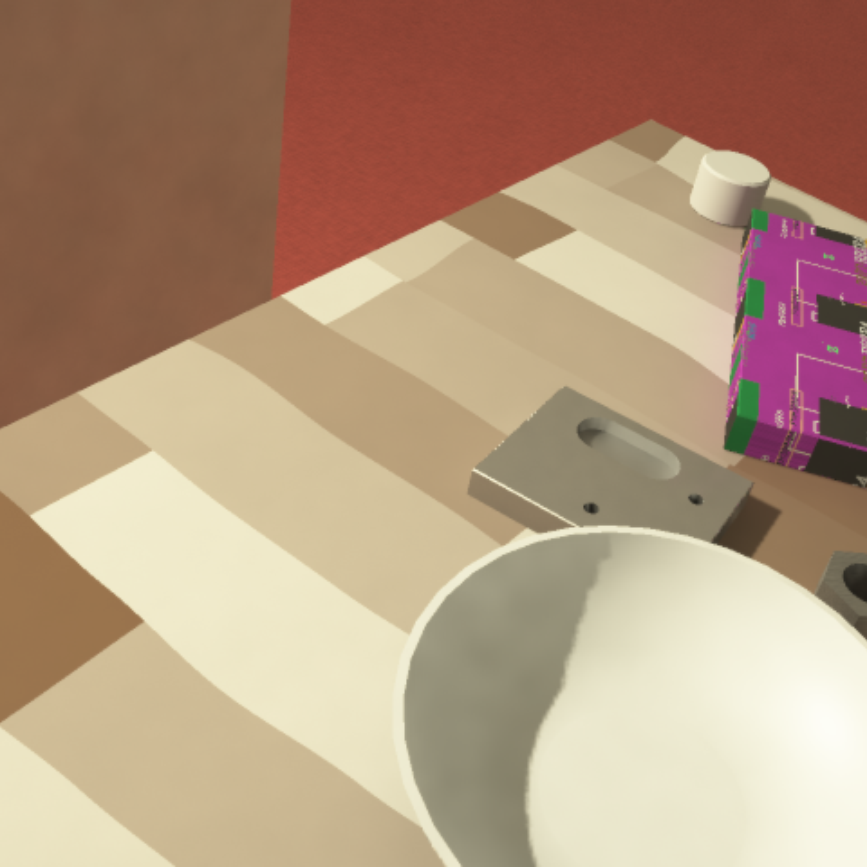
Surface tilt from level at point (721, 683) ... 31 degrees
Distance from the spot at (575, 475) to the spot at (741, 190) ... 27 cm
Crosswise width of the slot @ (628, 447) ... 2 cm
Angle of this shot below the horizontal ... 39 degrees
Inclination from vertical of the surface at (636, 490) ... 90 degrees
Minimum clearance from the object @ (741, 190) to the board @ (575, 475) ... 22 cm
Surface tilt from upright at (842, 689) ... 33 degrees
